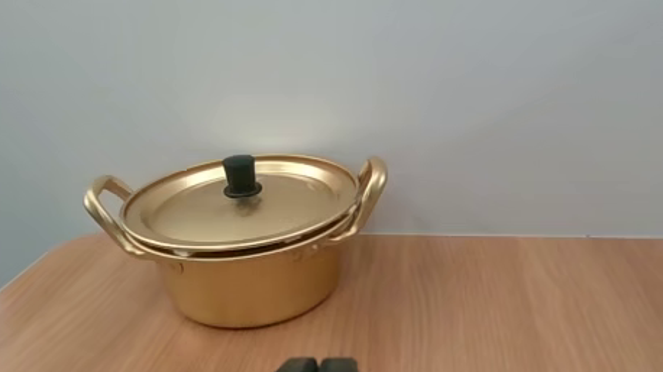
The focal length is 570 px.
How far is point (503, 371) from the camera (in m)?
0.343
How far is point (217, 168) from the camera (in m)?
0.466
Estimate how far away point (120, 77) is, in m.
0.467
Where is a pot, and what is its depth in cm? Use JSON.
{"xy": [245, 233], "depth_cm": 35.7}
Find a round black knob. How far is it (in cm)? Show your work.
Position in the image: (238, 167)
Edge pixels: (241, 155), (243, 197)
Apparent span = sqrt((243 - 241)**2 + (197 - 155)**2) = 42 px
Physical span ~ 3.0 cm
Depth = focal length * physical span / apparent span = 570 * 3.0 / 42 = 40.7 cm
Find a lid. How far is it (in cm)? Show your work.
Position in the image: (238, 203)
Edge pixels: (124, 222), (357, 183)
Apparent span = sqrt((357 - 124)**2 + (222 - 183)**2) = 236 px
Physical span ~ 16.4 cm
Depth = focal length * physical span / apparent span = 570 * 16.4 / 236 = 39.6 cm
